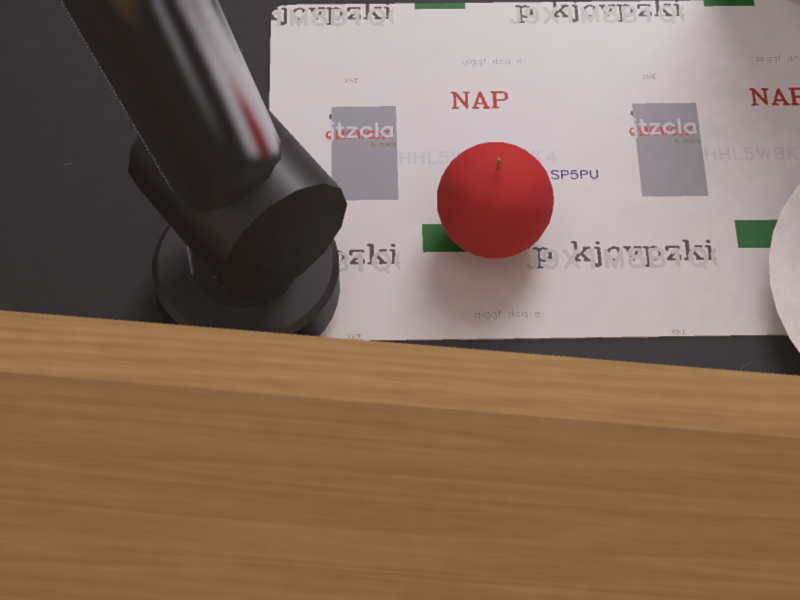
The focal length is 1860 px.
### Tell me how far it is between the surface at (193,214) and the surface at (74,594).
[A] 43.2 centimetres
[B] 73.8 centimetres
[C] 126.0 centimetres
[A]

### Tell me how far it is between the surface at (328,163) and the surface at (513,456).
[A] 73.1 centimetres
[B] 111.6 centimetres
[A]

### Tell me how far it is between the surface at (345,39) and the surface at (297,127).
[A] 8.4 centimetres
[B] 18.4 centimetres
[A]

